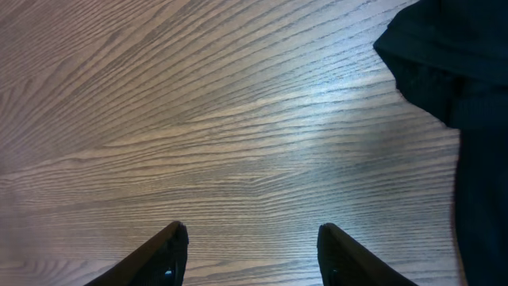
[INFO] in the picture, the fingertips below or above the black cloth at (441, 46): Below
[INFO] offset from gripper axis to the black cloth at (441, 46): Right 12.3 centimetres / up 5.9 centimetres
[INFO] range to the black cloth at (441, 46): 16.6 centimetres
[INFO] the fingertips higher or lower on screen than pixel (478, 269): Higher
